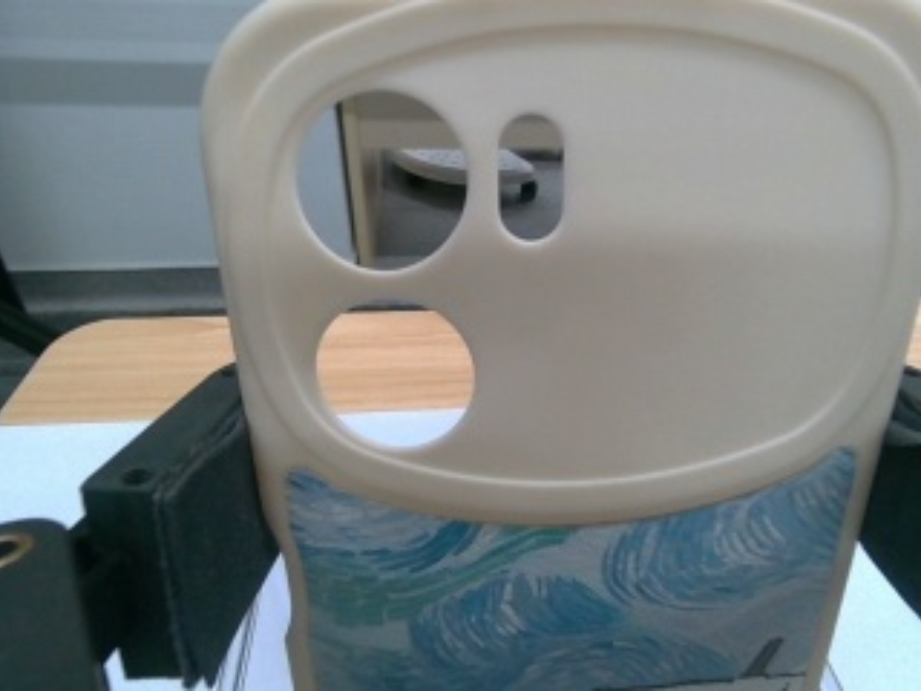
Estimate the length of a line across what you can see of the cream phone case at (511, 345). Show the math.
Real size ≈ 7.7 cm
Edge pixels: (237, 345), (905, 345)
Apparent size = 905 - 237 = 668 px
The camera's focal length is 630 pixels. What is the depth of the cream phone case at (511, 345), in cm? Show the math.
Distance = focal length · real size / apparent size = 630 · 7.7 / 668 = 7.3 cm
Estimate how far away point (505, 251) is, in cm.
6.6
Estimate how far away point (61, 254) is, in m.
1.282
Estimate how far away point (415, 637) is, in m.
0.082
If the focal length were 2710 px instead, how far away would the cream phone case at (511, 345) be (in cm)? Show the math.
Distance = focal length · real size / apparent size = 2710 · 7.7 / 668 = 31.2 cm
